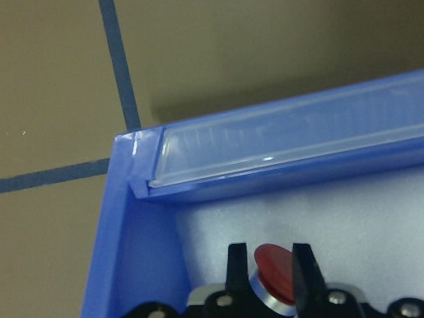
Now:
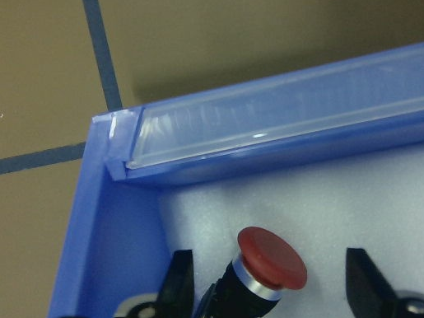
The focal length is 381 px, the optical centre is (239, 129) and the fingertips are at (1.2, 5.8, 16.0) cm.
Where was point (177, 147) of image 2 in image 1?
[197, 167]
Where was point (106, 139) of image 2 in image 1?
[129, 158]
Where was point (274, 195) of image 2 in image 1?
[288, 213]
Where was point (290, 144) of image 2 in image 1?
[305, 165]
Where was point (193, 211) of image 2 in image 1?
[209, 227]
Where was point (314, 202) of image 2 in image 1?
[327, 220]
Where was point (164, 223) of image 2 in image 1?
[181, 239]
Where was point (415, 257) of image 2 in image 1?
out of view
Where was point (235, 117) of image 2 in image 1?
[253, 138]
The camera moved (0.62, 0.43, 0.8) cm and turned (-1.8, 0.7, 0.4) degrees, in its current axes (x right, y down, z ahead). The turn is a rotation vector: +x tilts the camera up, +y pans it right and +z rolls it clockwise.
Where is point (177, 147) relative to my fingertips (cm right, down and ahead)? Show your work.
Same point in image 1: (197, 167)
Lens distortion: small
Without the rotation = (197, 167) rotated by (1.8, -0.7, -0.4) degrees = (193, 155)
Disparity in x = 193 − 177 = 16 px
Pixels from centre = 193 − 239 = -46 px
Depth = (focal length × move right − pixels from centre × move ahead) ÷ disparity = (381 × 0.62 − (-46) × 0.8) ÷ 16 = (236.22 − (-36.8)) ÷ 16 = 273.02 ÷ 16 = 17.1 cm
Right of the camera = (x − centre x) × depth ÷ focal length = (177 − 239) × 17.1 ÷ 381 = -2.8 cm
Down from the camera = (y − centre y) × depth ÷ focal length = (147 − 129) × 17.1 ÷ 381 = 0.8 cm
From the fingertips = (right, down, depth) − fingertips = (-2.8, 0.8, 17.1) − (1.2, 5.8, 16.0) = (-4.0, -5.0, 1.1) cm
Between the fingers? no
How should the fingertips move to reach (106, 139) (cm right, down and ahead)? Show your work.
Same point in image 1: (129, 158)
Lens distortion: small
Without the rotation = (129, 158) rotated by (1.8, -0.7, -0.4) degrees = (124, 147)
Disparity in x = 124 − 106 = 18 px
Pixels from centre = 124 − 239 = -115 px
Depth = (focal length × move right − pixels from centre × move ahead) ÷ disparity = (381 × 0.62 − (-115) × 0.8) ÷ 18 = (236.22 − (-92)) ÷ 18 = 328.22 ÷ 18 = 18.2 cm
Right of the camera = (x − centre x) × depth ÷ focal length = (106 − 239) × 18.2 ÷ 381 = -6.4 cm
Down from the camera = (y − centre y) × depth ÷ focal length = (139 − 129) × 18.2 ÷ 381 = 0.5 cm
From the fingertips = (right, down, depth) − fingertips = (-6.4, 0.5, 18.2) − (1.2, 5.8, 16.0) = (-7.6, -5.3, 2.2) cm
Between the fingers? no
